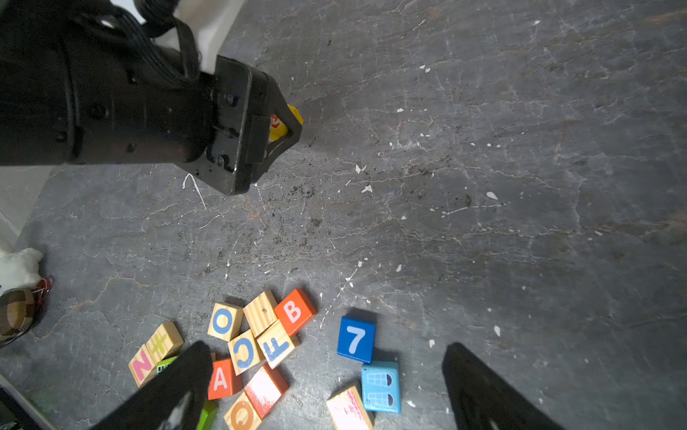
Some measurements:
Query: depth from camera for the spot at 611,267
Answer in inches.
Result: 7.0
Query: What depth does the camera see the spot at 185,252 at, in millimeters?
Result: 304
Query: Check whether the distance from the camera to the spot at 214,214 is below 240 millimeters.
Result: nope
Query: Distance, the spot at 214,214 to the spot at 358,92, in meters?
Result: 0.224
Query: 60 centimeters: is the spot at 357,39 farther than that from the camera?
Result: nope
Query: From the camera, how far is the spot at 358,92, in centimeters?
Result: 28.3
